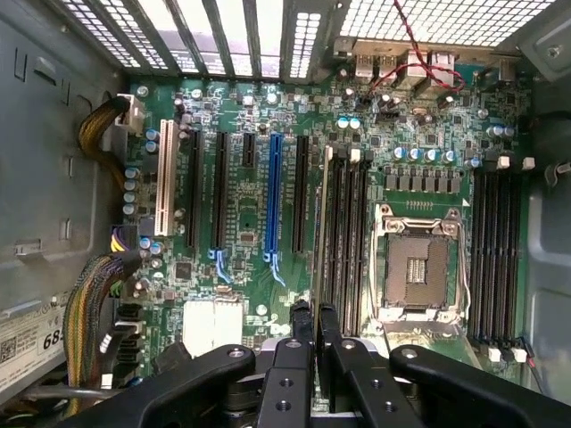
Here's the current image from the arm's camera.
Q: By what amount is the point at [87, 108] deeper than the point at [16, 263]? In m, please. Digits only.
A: 0.058
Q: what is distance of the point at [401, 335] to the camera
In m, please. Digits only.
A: 0.276
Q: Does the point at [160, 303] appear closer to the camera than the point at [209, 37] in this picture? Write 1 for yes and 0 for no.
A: 0
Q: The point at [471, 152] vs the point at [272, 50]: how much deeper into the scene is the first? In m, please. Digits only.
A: 0.053
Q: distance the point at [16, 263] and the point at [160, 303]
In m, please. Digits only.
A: 0.116
